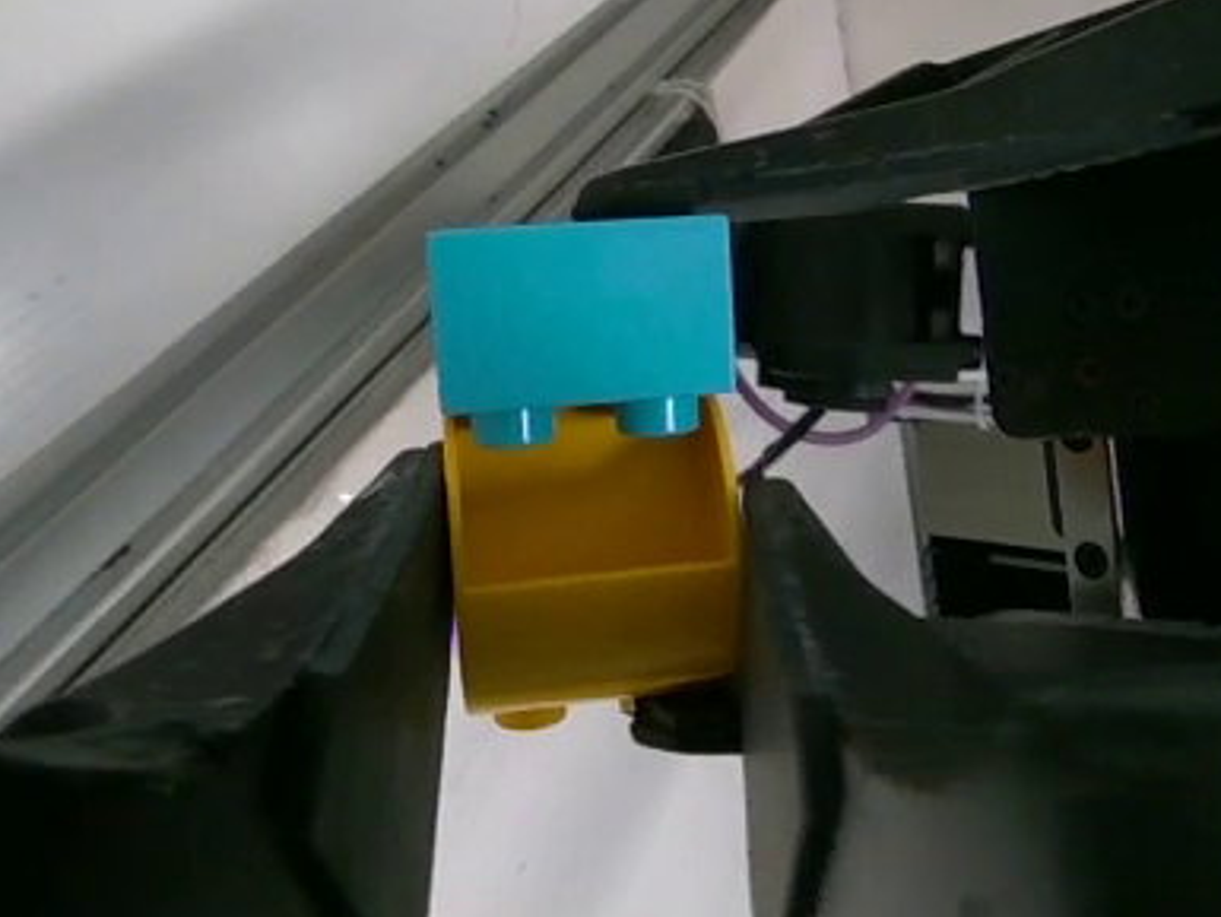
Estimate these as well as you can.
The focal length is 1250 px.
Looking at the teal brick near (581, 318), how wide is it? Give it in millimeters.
Around 19 millimeters
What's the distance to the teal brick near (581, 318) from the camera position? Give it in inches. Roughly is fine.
Around 5 inches
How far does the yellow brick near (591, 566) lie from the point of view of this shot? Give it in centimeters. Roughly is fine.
Around 14 centimeters
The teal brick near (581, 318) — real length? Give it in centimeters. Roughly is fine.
Around 3 centimeters
